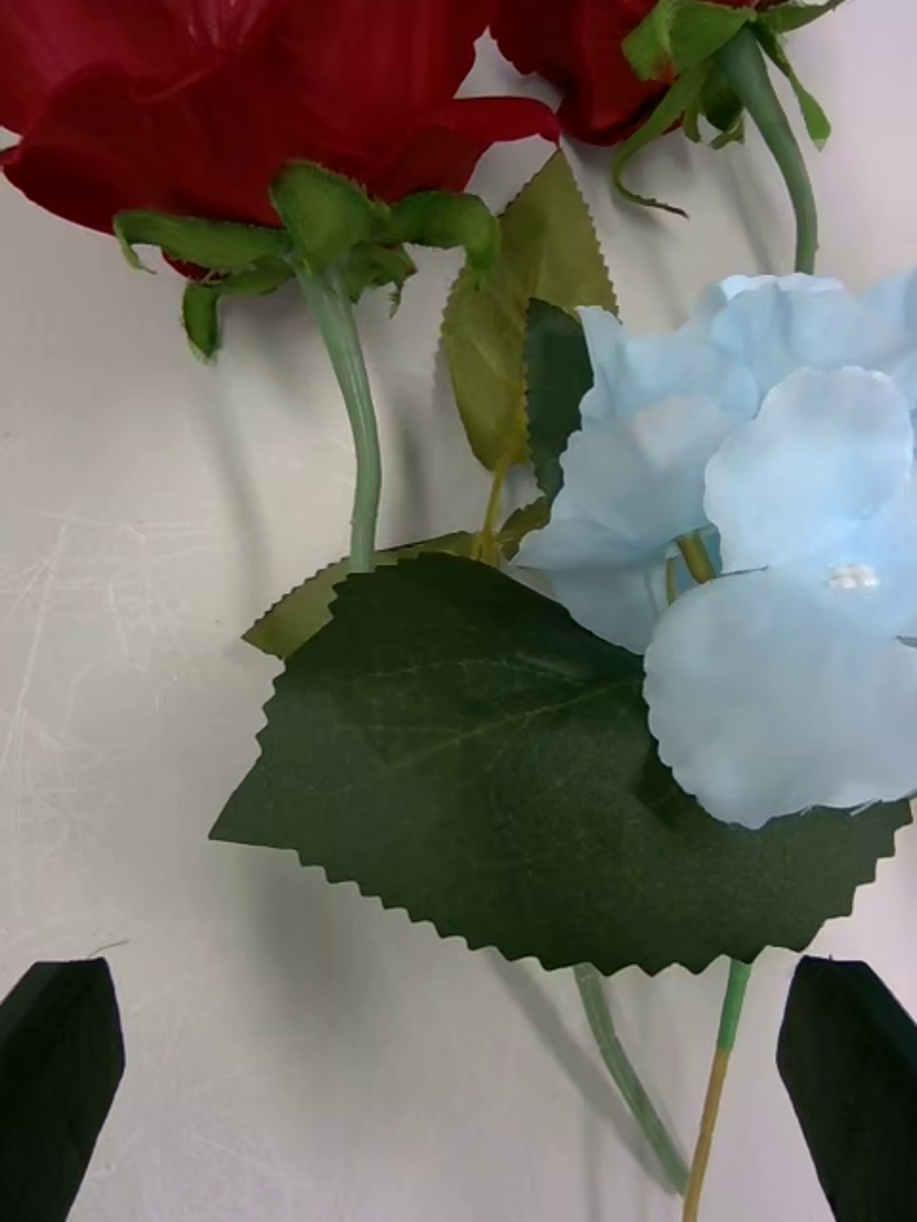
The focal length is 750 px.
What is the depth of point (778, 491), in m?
0.101
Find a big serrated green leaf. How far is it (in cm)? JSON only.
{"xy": [516, 766], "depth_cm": 10.7}
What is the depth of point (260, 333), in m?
0.164
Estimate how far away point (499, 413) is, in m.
0.178
